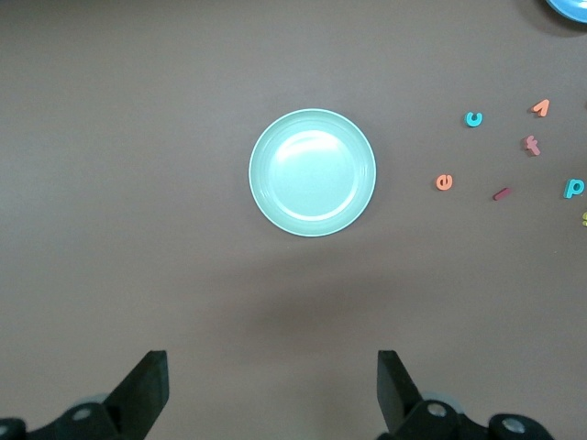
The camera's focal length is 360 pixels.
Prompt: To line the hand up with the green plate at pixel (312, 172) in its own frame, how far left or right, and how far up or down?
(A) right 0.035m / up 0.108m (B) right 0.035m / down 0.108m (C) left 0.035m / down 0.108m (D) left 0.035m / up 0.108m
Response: (A)

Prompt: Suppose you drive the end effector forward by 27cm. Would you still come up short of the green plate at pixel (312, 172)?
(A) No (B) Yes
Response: (B)

